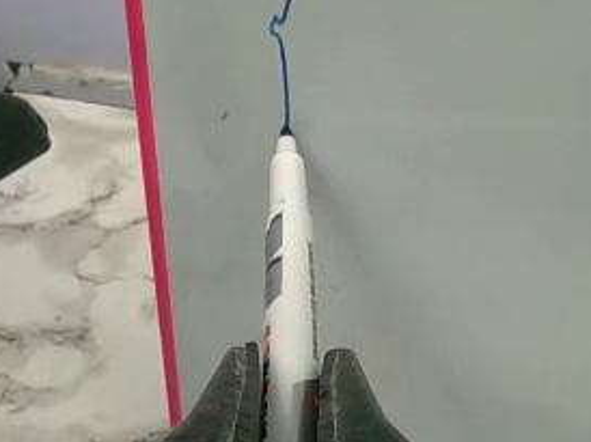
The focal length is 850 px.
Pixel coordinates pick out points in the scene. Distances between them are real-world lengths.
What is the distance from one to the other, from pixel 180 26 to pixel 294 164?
49 mm

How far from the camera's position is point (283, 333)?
144mm

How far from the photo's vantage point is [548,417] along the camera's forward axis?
0.188 m

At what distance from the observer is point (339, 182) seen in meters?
0.197

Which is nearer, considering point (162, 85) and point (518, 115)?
point (518, 115)

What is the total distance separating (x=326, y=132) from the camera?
0.192 metres

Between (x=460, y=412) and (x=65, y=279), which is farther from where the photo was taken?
(x=65, y=279)

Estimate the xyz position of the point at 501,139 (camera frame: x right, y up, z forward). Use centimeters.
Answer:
(4.0, 1.6, 16.4)

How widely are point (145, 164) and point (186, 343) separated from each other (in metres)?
0.062

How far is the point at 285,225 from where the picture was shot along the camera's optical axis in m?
0.169

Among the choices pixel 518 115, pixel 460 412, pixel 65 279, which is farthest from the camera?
pixel 65 279

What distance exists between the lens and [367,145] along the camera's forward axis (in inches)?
7.35

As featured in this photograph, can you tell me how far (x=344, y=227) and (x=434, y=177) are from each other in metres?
0.031

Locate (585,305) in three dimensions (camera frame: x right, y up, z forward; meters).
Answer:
(0.059, -0.017, 0.169)

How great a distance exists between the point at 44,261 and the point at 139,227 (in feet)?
0.189

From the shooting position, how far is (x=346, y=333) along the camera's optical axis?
21.9 centimetres

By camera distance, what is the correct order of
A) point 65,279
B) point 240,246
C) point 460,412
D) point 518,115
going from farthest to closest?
point 65,279
point 240,246
point 460,412
point 518,115

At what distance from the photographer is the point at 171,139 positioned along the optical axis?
0.751 feet

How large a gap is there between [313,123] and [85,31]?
44.3cm

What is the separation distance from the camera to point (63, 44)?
0.615 metres

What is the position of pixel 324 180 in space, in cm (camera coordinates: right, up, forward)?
(0.7, 0.9, 19.9)

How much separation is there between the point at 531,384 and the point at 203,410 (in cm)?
9.6
